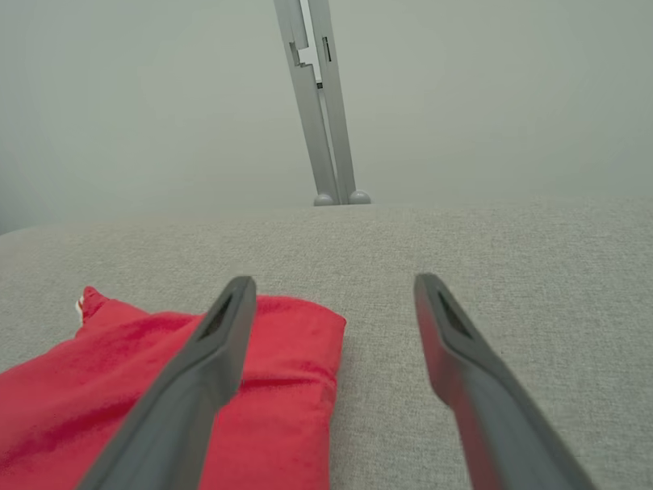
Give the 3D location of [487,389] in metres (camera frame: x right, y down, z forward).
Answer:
(0.029, 0.026, 0.072)

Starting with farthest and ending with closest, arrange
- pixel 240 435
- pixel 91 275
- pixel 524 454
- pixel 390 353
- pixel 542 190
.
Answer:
pixel 542 190, pixel 91 275, pixel 390 353, pixel 240 435, pixel 524 454

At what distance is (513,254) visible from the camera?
299 millimetres

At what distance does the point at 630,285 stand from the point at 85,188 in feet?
3.33

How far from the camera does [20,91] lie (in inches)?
31.95

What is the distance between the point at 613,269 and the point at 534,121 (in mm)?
422

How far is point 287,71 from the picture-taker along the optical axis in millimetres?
665

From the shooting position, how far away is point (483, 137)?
648mm

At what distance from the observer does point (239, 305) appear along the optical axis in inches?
3.80

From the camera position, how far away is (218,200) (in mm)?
840

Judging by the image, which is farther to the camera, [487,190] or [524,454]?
[487,190]

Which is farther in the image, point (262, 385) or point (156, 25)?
point (156, 25)

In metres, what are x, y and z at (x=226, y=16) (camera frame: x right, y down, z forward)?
(-0.159, -0.365, 0.639)

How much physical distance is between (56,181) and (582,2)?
3.502ft

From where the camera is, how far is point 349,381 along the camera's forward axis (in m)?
0.22

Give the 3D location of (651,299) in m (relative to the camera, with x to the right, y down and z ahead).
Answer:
(0.197, 0.033, 0.239)

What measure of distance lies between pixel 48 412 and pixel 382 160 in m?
0.62

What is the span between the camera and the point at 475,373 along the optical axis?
0.08 m

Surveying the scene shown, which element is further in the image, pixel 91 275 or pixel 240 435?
pixel 91 275

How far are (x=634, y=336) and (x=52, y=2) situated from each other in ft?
3.09

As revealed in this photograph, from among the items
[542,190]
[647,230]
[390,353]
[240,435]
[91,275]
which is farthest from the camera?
[542,190]

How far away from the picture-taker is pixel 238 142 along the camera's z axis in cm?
75.7

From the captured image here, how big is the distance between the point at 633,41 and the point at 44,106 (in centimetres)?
103.9
